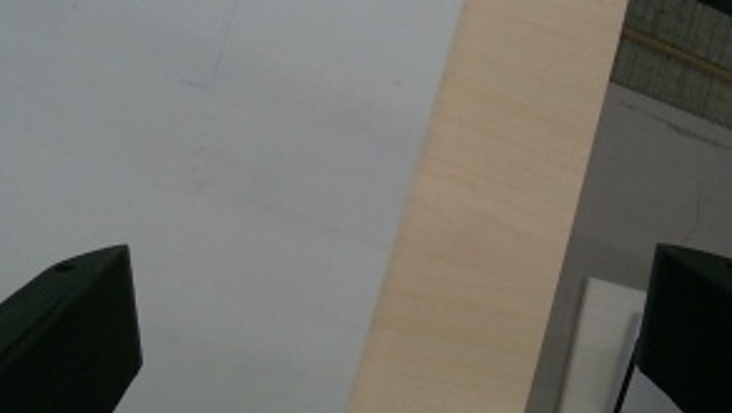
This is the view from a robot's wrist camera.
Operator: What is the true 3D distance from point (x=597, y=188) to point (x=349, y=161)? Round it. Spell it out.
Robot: thirty-seven inches
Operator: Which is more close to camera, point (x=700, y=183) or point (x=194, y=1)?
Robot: point (x=194, y=1)
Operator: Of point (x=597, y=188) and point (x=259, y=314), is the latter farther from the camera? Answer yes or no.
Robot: no
